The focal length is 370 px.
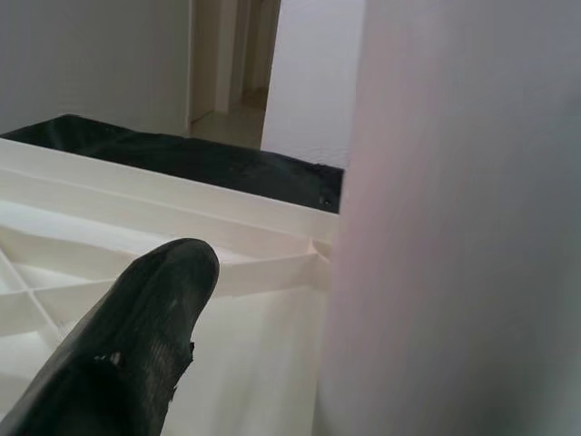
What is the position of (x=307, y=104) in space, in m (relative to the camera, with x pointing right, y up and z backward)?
(0.021, 0.132, -0.444)

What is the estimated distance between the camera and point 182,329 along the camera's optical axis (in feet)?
0.245

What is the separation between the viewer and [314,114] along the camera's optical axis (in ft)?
1.464

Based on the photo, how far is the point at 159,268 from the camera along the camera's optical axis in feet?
0.244

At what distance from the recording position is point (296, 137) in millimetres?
459

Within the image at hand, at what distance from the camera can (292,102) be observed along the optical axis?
447mm

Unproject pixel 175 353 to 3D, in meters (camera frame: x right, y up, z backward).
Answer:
(-0.022, -0.027, -0.071)

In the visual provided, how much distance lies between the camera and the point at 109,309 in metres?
0.065

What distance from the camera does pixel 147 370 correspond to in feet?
0.200

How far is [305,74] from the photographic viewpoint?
0.432m

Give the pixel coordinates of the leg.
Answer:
[453, 227]
